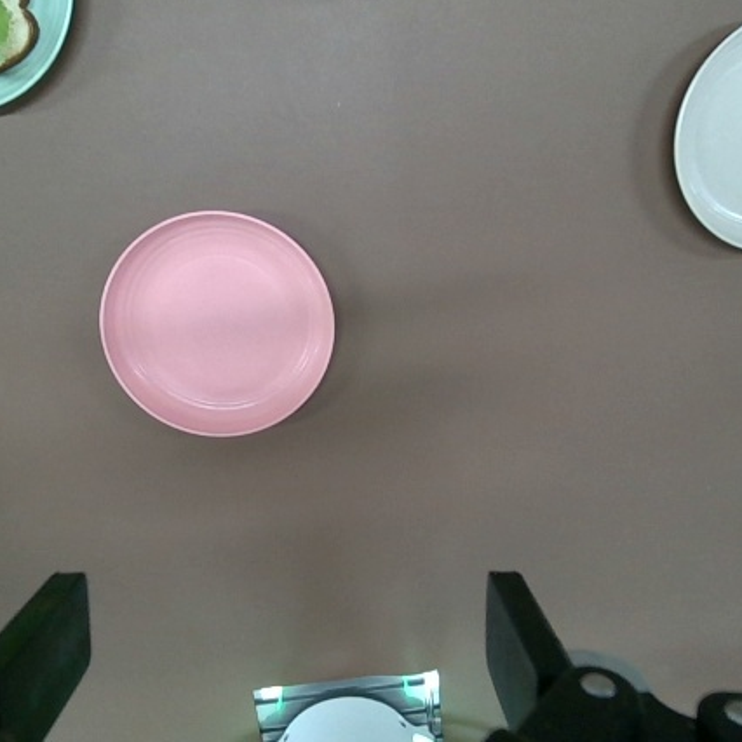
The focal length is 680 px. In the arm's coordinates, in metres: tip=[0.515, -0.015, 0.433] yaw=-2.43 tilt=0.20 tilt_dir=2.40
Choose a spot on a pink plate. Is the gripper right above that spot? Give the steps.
Pink plate: pixel (216, 319)
Going straight down, the gripper lands at: (306, 263)
Offset right in the picture ≈ -0.081 m
Offset up in the picture ≈ -0.052 m
Picture right, in the arm's axes = (cos(yaw), sin(yaw)) = (cos(-2.43), sin(-2.43)) = (-0.757, -0.653)
Picture up, in the arm's axes = (-sin(yaw), cos(yaw)) = (0.653, -0.757)
Move = offset right × picture right + offset up × picture up = -0.081 × (-0.757, -0.653) + (-0.052) × (0.653, -0.757) = (0.027, 0.092) m
Target = tip + move = (0.515, -0.015) + (0.027, 0.092) = (0.542, 0.077) m
Length of the move = √(0.027² + 0.092²) = 0.096 m
Lined up (within 0.02 m)? 0.096 ≥ 0.02, so no
